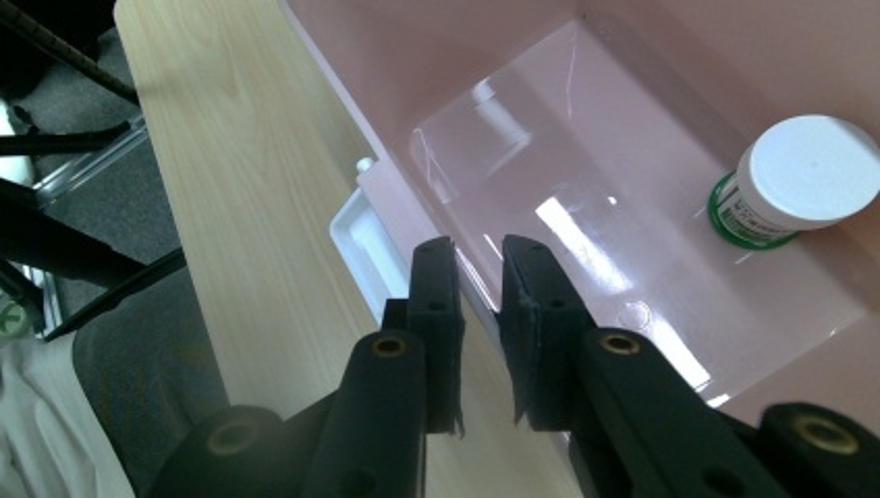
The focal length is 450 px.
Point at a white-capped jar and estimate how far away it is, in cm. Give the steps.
Location: (798, 177)
Endpoints: (772, 124), (811, 229)
Apparent size = sqrt((811 - 772)^2 + (229 - 124)^2) = 112 px
True size ≈ 4.1 cm
Distance from the camera = focal length * true size / apparent size = 450 * 4.1 / 112 = 16.5 cm
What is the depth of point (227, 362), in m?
0.262
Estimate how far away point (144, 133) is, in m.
1.217
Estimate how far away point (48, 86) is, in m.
1.342
